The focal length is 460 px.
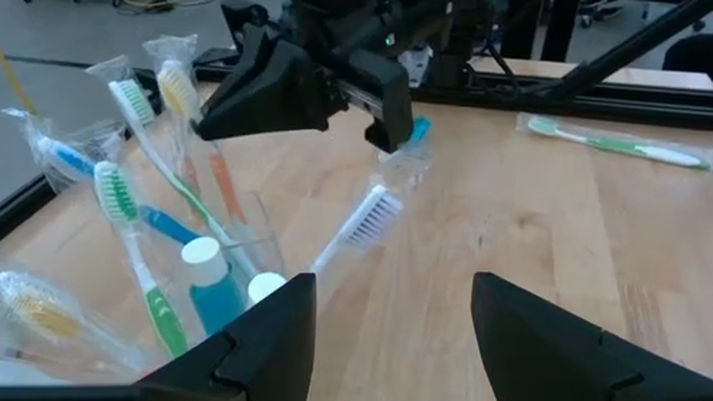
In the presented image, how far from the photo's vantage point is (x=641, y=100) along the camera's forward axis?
0.599 metres

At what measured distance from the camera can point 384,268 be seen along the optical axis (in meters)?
0.386

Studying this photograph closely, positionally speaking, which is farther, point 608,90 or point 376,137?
point 608,90

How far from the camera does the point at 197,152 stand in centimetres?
30.1

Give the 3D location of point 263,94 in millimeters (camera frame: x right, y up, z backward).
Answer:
(-57, 65, -282)

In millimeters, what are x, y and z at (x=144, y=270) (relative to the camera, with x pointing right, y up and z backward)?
(-105, -35, -224)

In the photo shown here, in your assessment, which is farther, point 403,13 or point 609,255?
point 609,255

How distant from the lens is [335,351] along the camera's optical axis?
0.324 meters

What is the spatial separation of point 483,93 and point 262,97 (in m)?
0.393

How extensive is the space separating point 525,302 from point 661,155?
52.2 cm

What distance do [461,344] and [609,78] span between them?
52.5 centimetres

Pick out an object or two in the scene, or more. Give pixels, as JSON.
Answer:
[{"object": "cup", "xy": [259, 241]}]

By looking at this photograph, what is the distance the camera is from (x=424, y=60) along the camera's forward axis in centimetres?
64.0

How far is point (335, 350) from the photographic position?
325 millimetres

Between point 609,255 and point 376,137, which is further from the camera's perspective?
point 609,255

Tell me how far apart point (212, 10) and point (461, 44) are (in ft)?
11.974

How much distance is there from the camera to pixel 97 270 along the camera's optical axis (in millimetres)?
390

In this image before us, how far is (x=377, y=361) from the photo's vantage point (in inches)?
12.48
